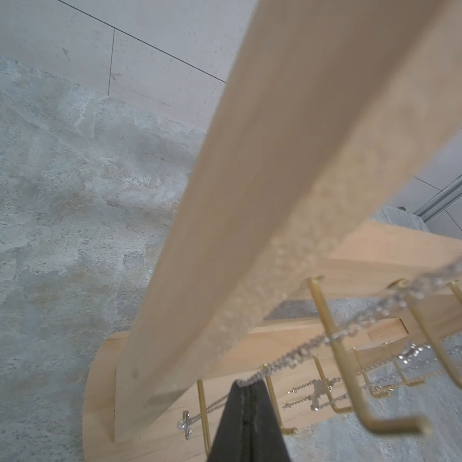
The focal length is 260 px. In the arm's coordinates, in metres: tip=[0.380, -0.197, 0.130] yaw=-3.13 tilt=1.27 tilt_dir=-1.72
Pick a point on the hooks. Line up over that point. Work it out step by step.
Hooks: at (352, 383)
Where the gripper would land: (169, 441)
Error right in the picture: about -0.003 m
Error up in the picture: about -0.013 m, after correcting for the viewing angle (in raw pixels, the point is above the landing spot)
Picture right, in the arm's axes = (cos(yaw), sin(yaw)) = (cos(-3.13), sin(-3.13)) = (-1.000, -0.012)
Picture up, in the arm's axes = (-sin(yaw), cos(yaw)) = (0.012, -1.000)
Move = error right * picture right + error up * picture up = -0.003 * (-1.000, -0.012) + (-0.013) * (0.012, -1.000) = (0.003, 0.013) m
Target = tip + move = (0.380, -0.197) + (0.003, 0.013) = (0.383, -0.184) m
Distance to move = sqrt(0.003^2 + 0.013^2) = 0.013 m
Already lined up (within 0.02 m)? 0.013 < 0.02, so yes
